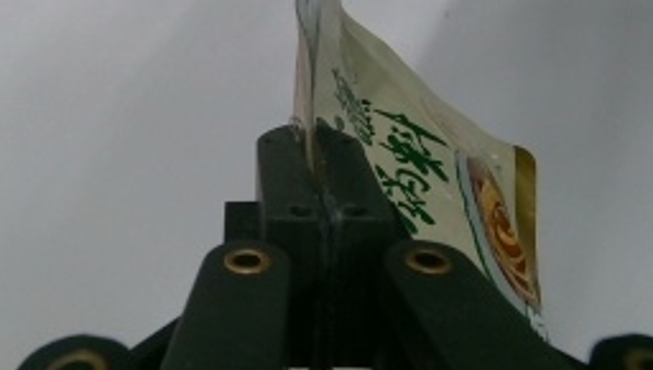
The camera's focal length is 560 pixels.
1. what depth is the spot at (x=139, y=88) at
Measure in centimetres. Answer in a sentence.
The distance from the camera to the spot at (x=139, y=88) is 25.3 cm.
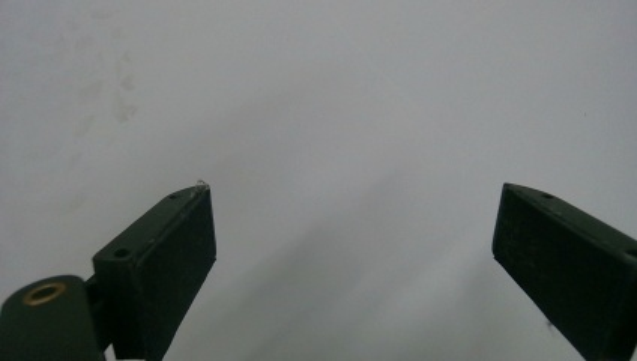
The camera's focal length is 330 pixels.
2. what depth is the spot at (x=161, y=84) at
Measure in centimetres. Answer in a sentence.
The distance from the camera to the spot at (x=161, y=84) is 19.0 cm.
